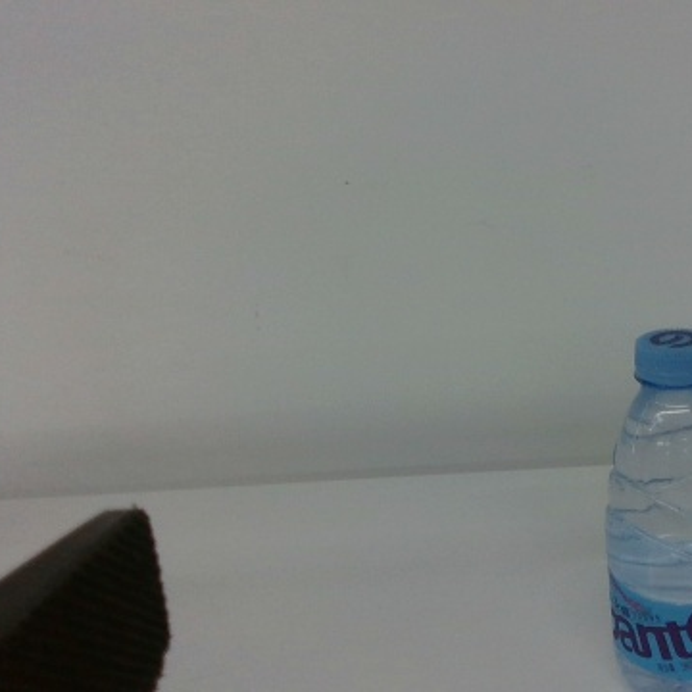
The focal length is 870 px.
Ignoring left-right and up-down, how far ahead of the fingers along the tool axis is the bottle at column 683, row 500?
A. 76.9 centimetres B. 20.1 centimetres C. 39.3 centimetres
B
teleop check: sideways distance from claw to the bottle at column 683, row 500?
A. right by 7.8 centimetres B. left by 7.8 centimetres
A
